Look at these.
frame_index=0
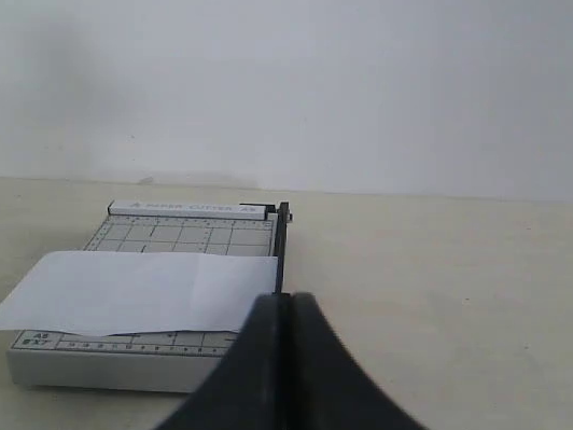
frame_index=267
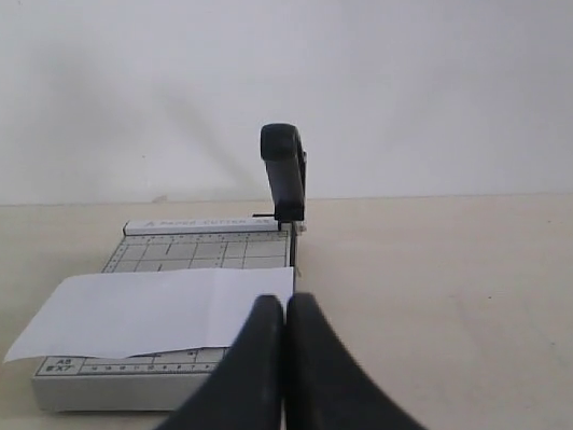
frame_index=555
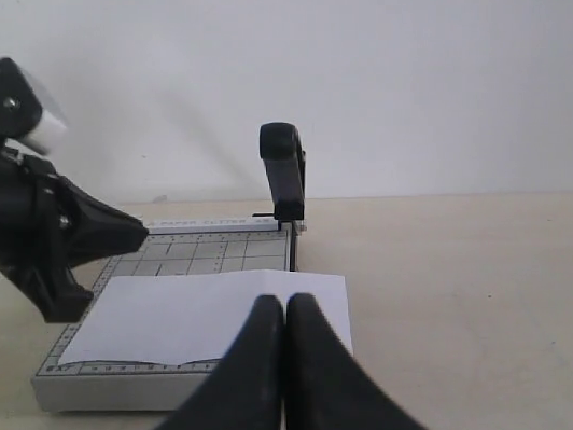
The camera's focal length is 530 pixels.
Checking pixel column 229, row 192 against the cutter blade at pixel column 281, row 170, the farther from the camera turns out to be pixel column 229, row 192.
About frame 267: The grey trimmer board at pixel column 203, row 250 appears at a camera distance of 53 cm.
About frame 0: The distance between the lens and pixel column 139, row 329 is 40 cm.
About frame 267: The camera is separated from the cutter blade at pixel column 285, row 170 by 28 cm.
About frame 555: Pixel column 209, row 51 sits 62 cm from the camera.
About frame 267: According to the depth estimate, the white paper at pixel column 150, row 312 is 44 cm from the camera.
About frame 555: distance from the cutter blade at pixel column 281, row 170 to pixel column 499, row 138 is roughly 46 cm
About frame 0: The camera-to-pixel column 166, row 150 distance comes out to 69 cm.
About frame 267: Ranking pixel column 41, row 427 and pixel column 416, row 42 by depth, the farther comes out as pixel column 416, row 42.
